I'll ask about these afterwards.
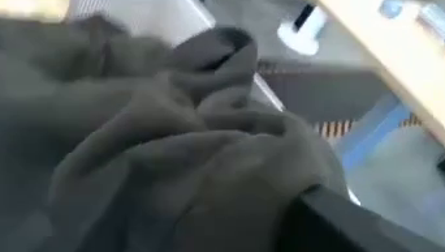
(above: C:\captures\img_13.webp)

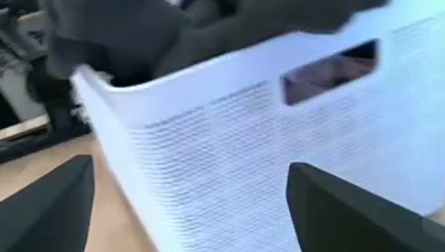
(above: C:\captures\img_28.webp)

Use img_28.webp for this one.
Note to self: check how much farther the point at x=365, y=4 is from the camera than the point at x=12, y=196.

0.181m.

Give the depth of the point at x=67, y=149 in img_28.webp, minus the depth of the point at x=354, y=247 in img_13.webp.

0.624m.

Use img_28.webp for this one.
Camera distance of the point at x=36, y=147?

0.708m.

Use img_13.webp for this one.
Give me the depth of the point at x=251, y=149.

0.097m.

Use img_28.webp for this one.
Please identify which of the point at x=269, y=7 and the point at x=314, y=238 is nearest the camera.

The point at x=314, y=238.

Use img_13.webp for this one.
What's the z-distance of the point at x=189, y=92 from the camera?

0.121m.

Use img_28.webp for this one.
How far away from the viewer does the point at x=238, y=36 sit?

0.263m.

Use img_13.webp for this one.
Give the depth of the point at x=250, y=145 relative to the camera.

0.098m.

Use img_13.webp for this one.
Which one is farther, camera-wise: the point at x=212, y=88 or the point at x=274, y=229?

The point at x=212, y=88.

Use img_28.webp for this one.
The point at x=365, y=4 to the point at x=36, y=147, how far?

0.620m.

